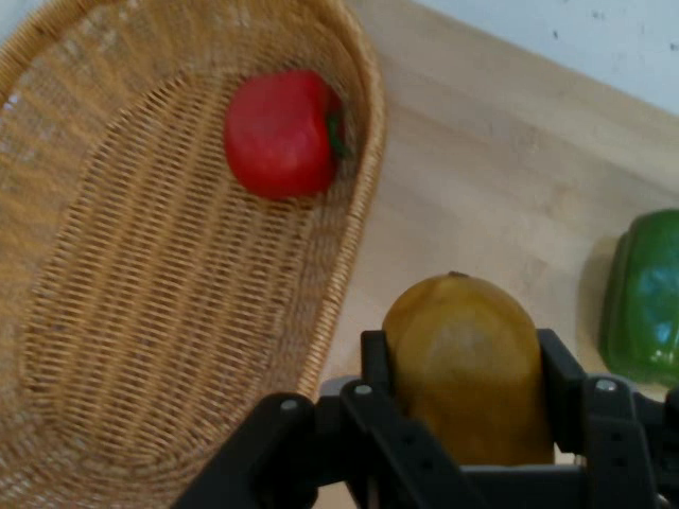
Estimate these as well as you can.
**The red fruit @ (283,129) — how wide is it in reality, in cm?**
approx. 6.8 cm

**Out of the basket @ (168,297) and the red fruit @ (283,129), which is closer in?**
the red fruit

